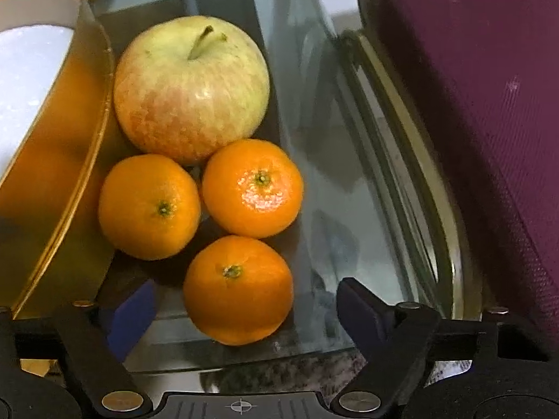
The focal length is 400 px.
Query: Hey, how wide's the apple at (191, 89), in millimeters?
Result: 75 mm
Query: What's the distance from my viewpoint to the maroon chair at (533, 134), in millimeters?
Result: 200 mm
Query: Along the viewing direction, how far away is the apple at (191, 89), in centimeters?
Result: 16.8 cm
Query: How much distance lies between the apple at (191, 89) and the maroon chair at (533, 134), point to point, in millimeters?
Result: 203 mm
